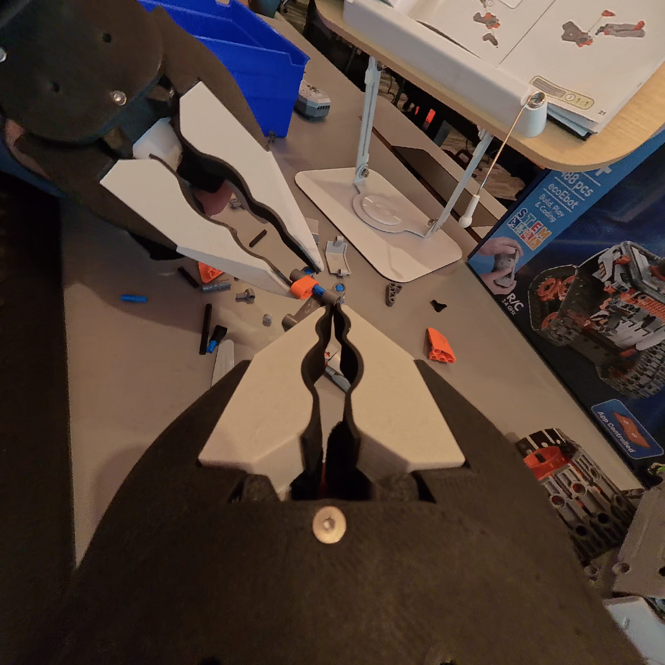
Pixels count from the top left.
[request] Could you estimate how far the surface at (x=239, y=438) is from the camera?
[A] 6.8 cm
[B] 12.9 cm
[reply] [A]
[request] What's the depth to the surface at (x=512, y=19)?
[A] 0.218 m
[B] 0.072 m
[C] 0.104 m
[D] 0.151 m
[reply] [A]
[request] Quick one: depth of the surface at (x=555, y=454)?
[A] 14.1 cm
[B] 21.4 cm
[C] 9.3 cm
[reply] [B]
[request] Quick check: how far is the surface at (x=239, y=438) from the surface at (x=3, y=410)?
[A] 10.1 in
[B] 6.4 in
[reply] [B]
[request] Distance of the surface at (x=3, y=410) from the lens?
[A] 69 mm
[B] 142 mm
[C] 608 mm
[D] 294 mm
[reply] [B]
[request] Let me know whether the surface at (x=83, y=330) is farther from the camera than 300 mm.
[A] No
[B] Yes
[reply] [A]
